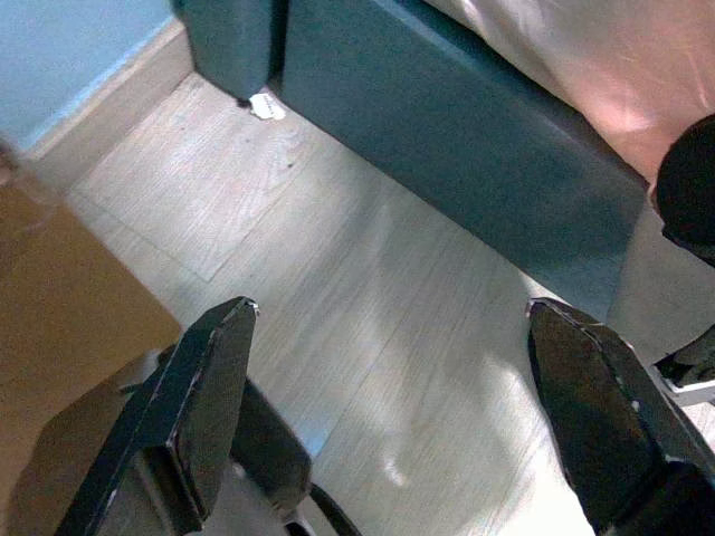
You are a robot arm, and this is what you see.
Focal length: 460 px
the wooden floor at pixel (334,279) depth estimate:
53.2 centimeters
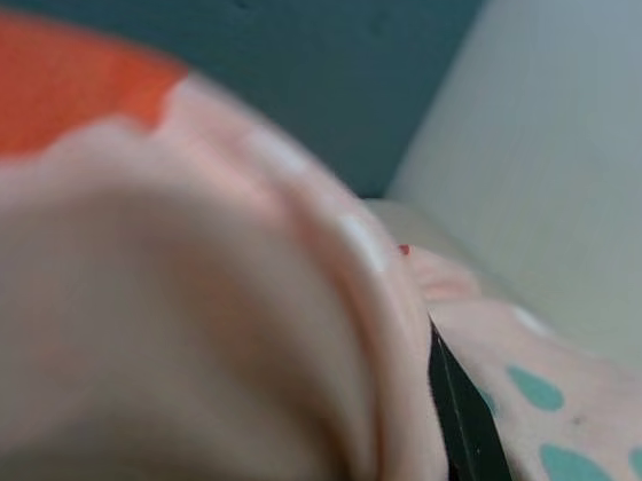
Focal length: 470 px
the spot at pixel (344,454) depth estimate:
6.3 centimeters
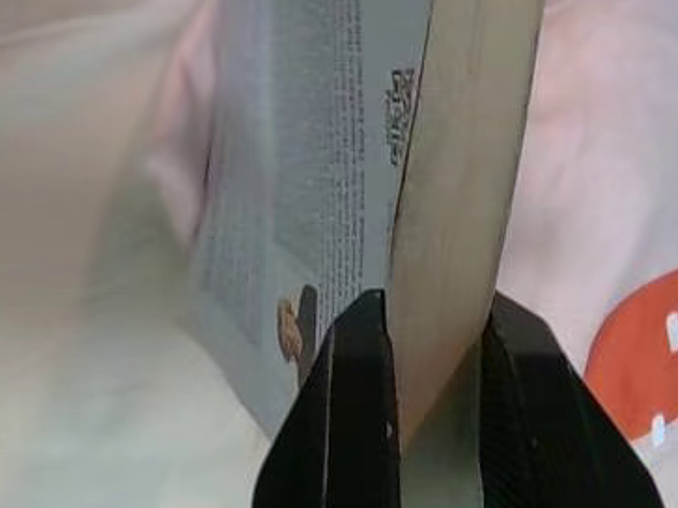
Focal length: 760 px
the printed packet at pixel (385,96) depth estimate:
11.4 centimeters
